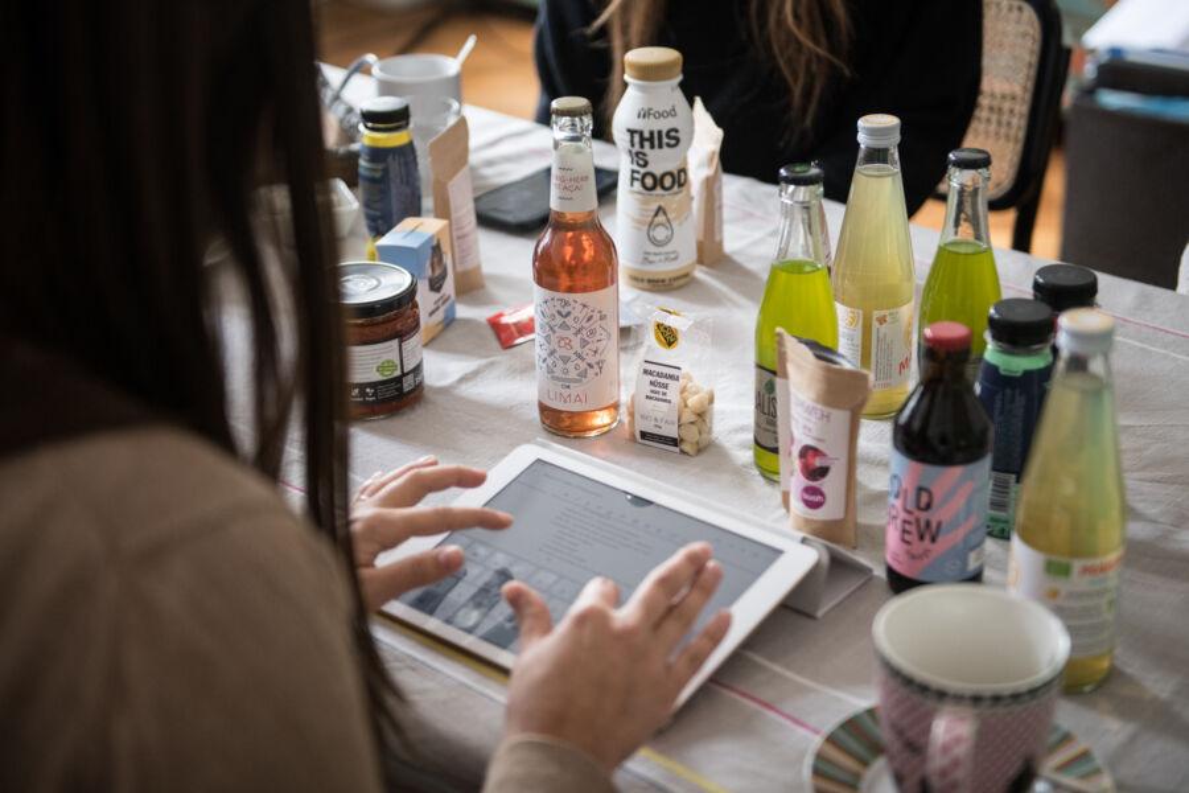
Between the green glass bottle at x=793, y=299 and the bottle with blue label at x=939, y=472, what's the distance?
0.8 ft

Looking at the clear glass bottle with yellow liquid at x=1074, y=501, how wide is it?
0.2 ft

The green glass bottle at x=793, y=299 vs the tablet: which is larger in real life?
the tablet

Hey, how wide's the bottle with blue label at x=939, y=472?
0.2 ft

Could you tell me how long the clear glass bottle with yellow liquid at x=1074, y=501 is in the real world?
0.7 ft

